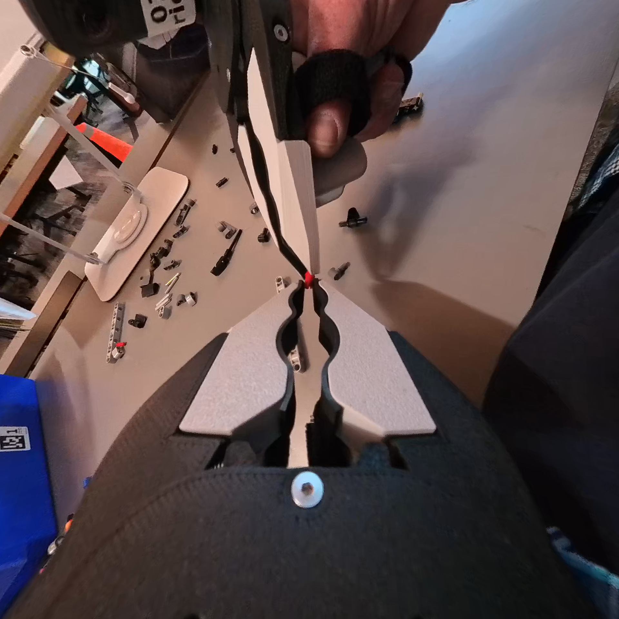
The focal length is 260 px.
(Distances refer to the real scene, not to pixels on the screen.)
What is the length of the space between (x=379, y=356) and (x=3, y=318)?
0.502 m

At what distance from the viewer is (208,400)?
0.231 ft

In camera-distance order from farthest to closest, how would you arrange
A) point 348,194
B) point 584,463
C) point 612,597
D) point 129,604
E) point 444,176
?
point 348,194 > point 444,176 > point 584,463 > point 612,597 > point 129,604

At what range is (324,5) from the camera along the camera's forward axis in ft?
0.378

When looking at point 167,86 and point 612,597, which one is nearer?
point 612,597

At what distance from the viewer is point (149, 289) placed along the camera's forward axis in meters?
0.328

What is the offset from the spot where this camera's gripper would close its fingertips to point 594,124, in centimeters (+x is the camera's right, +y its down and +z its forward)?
(17.5, -9.8, 0.8)

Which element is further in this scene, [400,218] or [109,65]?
[109,65]

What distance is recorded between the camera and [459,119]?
0.207 meters

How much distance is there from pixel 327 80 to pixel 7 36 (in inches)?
16.75

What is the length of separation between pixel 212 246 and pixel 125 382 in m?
0.186

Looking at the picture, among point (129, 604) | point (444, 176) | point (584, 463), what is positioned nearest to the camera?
point (129, 604)

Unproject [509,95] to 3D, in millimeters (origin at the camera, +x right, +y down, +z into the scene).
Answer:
(149, -158, 193)

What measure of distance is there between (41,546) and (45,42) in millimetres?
543

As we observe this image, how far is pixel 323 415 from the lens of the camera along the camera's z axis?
176 millimetres

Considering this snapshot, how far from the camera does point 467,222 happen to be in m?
0.176

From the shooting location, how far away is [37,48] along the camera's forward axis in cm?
29.1

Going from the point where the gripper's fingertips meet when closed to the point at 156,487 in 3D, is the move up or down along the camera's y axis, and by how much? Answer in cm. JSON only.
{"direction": "down", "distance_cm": 5.2}

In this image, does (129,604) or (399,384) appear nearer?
(129,604)

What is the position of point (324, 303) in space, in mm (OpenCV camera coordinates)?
(7, -2, 115)

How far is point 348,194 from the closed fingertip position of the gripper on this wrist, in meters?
0.126

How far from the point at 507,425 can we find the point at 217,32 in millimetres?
247

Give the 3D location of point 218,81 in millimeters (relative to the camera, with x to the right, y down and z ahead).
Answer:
(-56, -140, 160)

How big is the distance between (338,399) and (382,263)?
14.7 cm

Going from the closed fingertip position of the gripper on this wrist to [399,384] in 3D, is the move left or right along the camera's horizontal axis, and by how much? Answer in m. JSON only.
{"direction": "right", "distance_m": 0.026}

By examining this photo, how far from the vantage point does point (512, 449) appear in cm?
11.6

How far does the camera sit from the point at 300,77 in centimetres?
11.9
